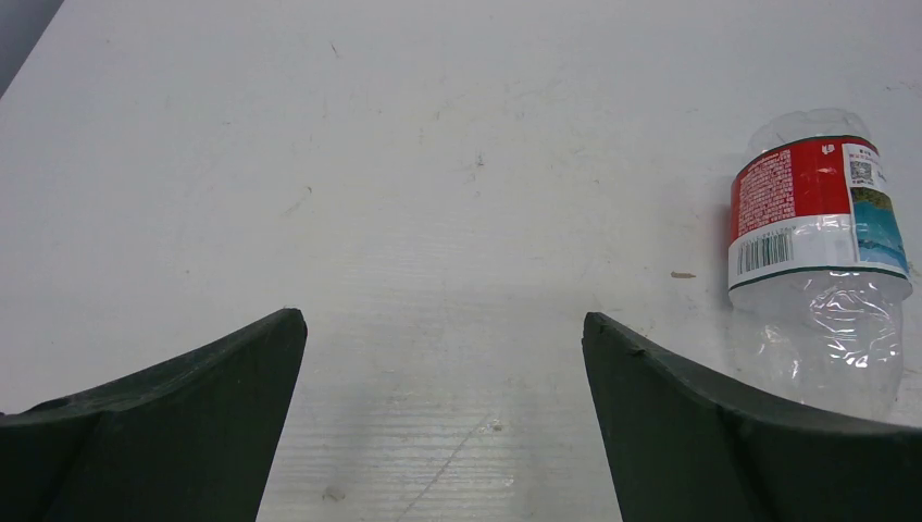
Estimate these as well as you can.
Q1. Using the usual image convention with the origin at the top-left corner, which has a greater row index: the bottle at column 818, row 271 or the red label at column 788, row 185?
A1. the bottle

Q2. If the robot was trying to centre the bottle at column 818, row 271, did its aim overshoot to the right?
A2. no

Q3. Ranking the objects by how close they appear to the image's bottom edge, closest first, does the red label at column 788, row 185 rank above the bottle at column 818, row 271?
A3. no

